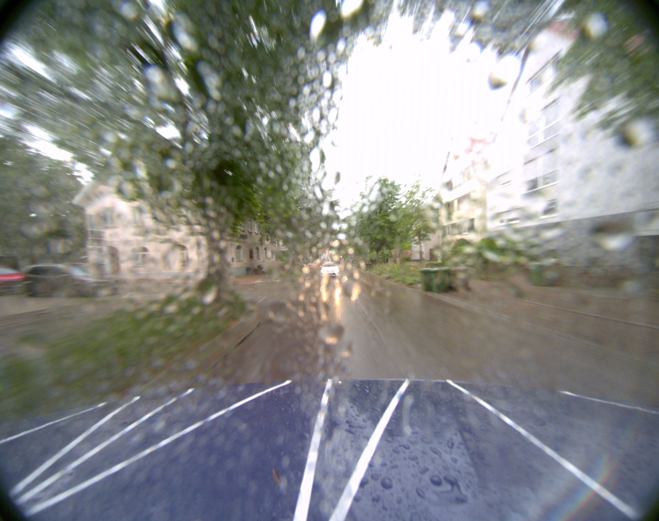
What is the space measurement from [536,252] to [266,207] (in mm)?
14595

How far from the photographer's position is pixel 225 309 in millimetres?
6458

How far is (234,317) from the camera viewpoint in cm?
592

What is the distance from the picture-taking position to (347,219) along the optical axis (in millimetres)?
41836

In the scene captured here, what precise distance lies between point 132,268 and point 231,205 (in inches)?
797

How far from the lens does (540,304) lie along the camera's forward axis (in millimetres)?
7584

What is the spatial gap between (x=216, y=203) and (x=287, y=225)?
17.6m

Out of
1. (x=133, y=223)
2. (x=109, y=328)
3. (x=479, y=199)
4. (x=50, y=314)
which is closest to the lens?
(x=109, y=328)

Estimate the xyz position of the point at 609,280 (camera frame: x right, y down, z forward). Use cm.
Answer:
(1209, 74, 1003)

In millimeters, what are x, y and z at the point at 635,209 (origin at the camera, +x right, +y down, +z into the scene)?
(12983, -2263, 9844)

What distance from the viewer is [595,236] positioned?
11451mm

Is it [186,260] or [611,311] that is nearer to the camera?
[611,311]

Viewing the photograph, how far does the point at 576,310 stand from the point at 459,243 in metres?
13.6

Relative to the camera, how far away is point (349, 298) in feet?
33.3

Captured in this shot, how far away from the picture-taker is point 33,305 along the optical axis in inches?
390

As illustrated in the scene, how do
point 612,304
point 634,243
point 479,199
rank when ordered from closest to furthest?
point 612,304, point 634,243, point 479,199

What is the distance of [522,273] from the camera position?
1169cm

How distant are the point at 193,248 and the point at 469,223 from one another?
25.3 metres

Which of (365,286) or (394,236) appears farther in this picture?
(394,236)

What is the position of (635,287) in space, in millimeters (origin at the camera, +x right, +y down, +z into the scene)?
(13071, 1064, 9928)

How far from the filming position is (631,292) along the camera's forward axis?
9.68 metres

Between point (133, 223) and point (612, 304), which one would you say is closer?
point (612, 304)

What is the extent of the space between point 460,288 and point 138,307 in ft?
42.9
